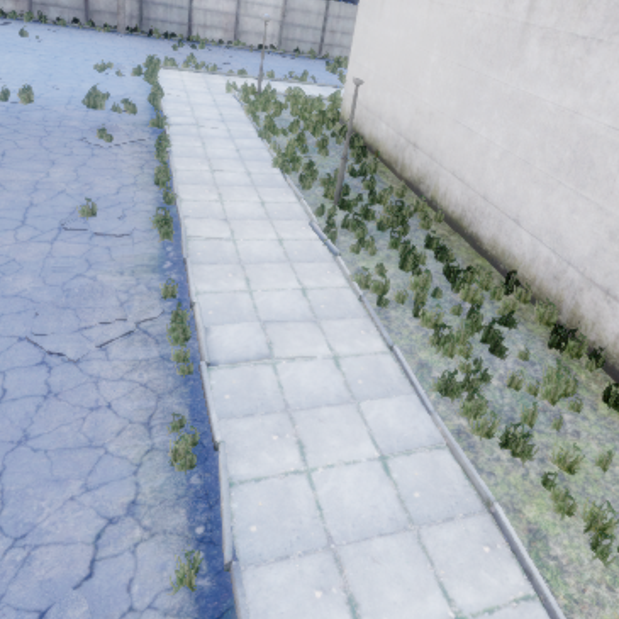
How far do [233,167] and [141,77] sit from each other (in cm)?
1066

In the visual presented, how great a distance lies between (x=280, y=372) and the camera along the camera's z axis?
8.52 meters

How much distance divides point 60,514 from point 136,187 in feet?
28.7

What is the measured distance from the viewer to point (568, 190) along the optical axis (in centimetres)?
989

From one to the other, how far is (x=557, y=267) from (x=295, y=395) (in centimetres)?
594

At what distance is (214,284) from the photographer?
403 inches

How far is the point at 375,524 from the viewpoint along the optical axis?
664 centimetres

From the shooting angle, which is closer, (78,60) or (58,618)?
(58,618)

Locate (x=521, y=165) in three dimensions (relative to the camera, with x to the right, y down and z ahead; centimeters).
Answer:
(462, -313, 1110)

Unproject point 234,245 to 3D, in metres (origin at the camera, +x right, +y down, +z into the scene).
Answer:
(-1.54, -1.42, 11.57)

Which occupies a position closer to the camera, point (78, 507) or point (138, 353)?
point (78, 507)

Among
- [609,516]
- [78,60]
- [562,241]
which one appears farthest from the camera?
[78,60]

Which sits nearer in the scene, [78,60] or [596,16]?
[596,16]

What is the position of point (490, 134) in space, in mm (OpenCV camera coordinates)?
(4293, -4123, 11998)

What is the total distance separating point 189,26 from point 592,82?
97.9ft

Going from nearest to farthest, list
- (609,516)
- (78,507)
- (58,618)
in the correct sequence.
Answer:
(58,618) < (78,507) < (609,516)

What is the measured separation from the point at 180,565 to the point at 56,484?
179cm

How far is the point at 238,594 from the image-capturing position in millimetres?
5720

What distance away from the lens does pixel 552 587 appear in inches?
247

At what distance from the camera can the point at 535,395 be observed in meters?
8.79

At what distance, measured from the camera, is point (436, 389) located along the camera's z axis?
856cm

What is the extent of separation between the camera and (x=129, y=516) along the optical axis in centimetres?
640

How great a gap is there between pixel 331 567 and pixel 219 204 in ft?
29.6
